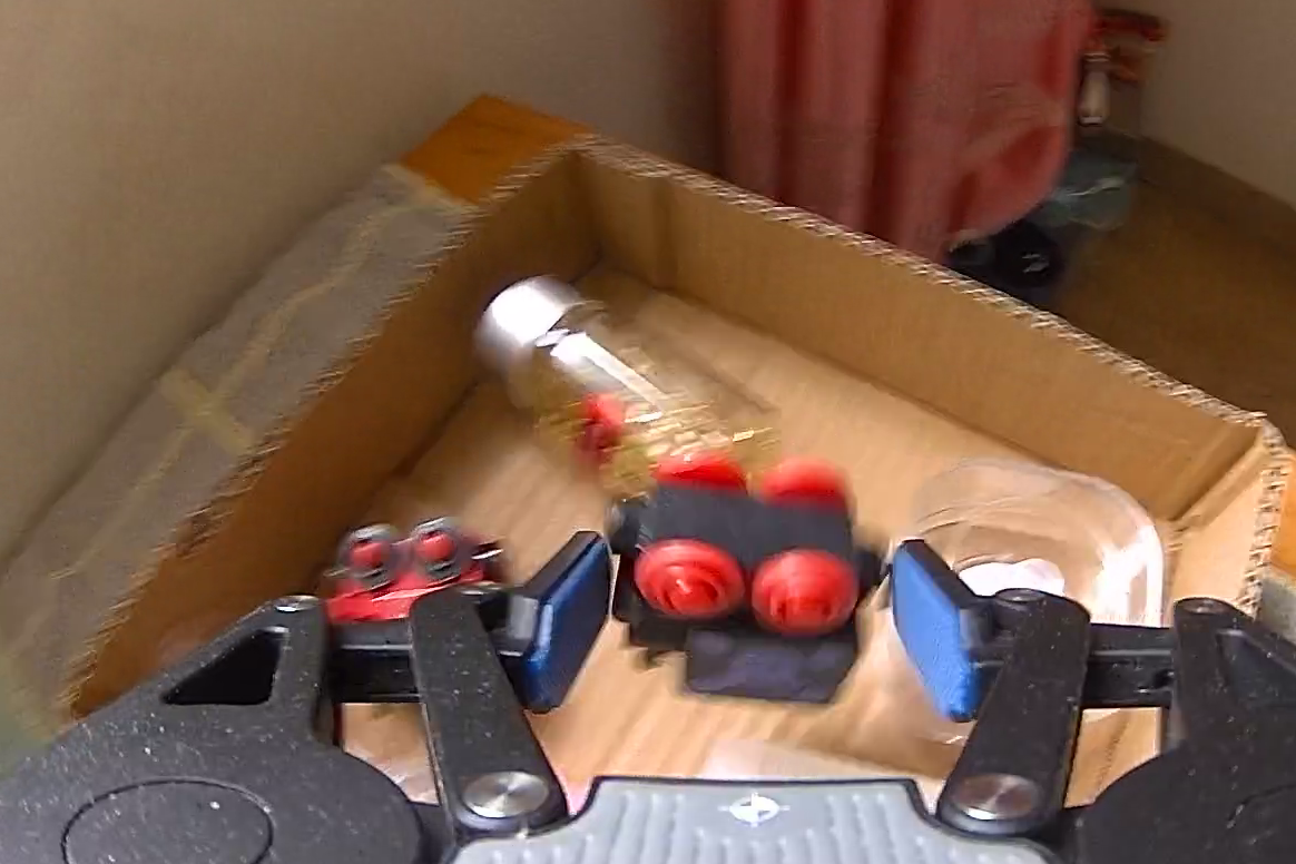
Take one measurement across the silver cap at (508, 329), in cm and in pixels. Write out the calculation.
True size ~ 3.4 cm
Opposite edges: (482, 358), (556, 280)
Size in pixels = sqrt((556 - 482)**2 + (358 - 280)**2) = 108 px
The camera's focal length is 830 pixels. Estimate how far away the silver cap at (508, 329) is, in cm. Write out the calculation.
Depth = focal length * true size / size in pixels = 830 * 3.4 / 108 = 26.1 cm
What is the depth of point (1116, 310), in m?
1.020
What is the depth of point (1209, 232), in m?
1.105
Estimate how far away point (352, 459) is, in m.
0.232
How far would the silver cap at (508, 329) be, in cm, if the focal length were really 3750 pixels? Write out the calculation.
Depth = focal length * true size / size in pixels = 3750 * 3.4 / 108 = 118.1 cm
